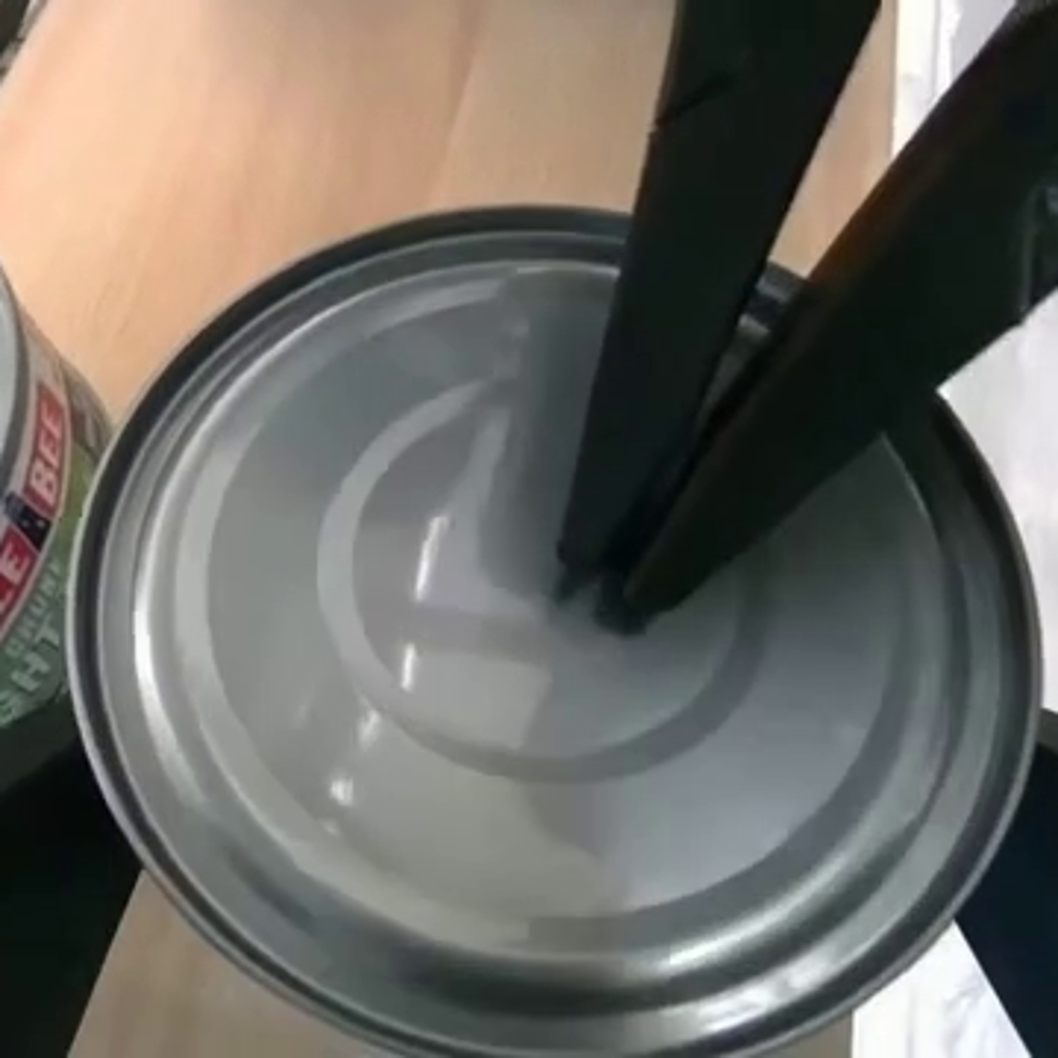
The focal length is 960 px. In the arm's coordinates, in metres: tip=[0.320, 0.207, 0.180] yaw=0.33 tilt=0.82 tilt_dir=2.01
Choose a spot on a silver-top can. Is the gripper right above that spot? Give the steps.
Silver-top can: at (374, 677)
Spot straight below the gripper: (532, 704)
Offset right in the picture ≈ -0.014 m
Offset up in the picture ≈ -0.004 m
Picture right, in the arm's axes = (cos(yaw), sin(yaw)) = (cos(0.33), sin(0.33)) = (0.946, 0.324)
Picture up, in the arm's axes = (-sin(yaw), cos(yaw)) = (-0.324, 0.946)
Move = offset right * picture right + offset up * picture up = -0.014 * (0.946, 0.324) + (-0.004) * (-0.324, 0.946) = (-0.012, -0.008) m
New position = tip + move = (0.320, 0.207) + (-0.012, -0.008) = (0.308, 0.199) m
Length of the move = sqrt((-0.012)^2 + (-0.008)^2) = 0.014 m
Lined up (within 0.02 m)? 0.014 < 0.02, so yes
